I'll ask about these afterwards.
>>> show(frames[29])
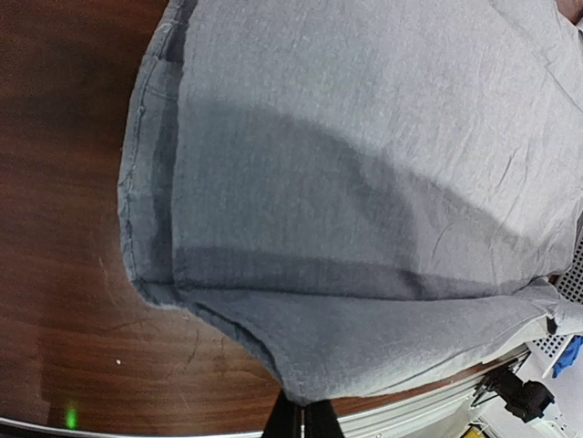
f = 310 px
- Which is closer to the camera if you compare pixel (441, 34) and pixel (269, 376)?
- pixel (441, 34)
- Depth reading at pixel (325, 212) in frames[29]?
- roughly 7.1 in
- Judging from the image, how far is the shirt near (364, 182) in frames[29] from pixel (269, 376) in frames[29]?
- roughly 6.8 in
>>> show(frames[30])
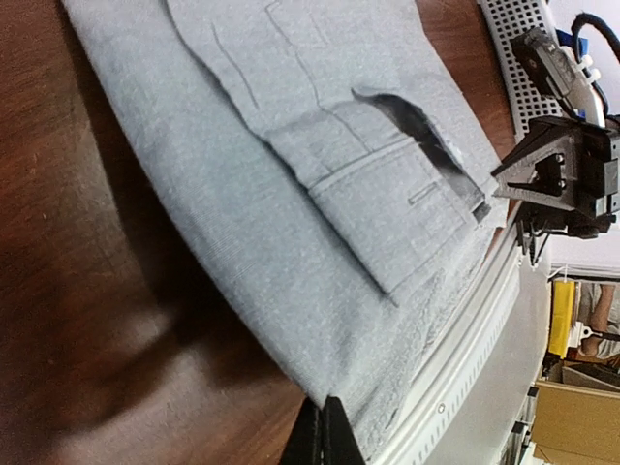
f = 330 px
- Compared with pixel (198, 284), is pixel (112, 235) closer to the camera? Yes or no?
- yes
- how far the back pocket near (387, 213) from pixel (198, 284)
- roughly 3.2 in
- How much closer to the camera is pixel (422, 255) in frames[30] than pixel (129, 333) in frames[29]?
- 1.4 in
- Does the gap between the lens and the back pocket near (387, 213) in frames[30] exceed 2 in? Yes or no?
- yes
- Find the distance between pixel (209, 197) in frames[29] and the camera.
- roughly 5.9 in
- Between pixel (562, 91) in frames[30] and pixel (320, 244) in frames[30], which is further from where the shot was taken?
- pixel (562, 91) in frames[30]
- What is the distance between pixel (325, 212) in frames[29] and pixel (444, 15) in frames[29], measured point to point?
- roughly 6.4 in
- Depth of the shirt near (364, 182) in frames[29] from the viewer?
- roughly 7.3 in
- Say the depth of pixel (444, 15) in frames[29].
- roughly 6.3 in
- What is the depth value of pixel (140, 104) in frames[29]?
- roughly 4.8 in
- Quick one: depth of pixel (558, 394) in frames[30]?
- roughly 80.8 in
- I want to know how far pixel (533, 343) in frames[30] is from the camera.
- roughly 23.2 in
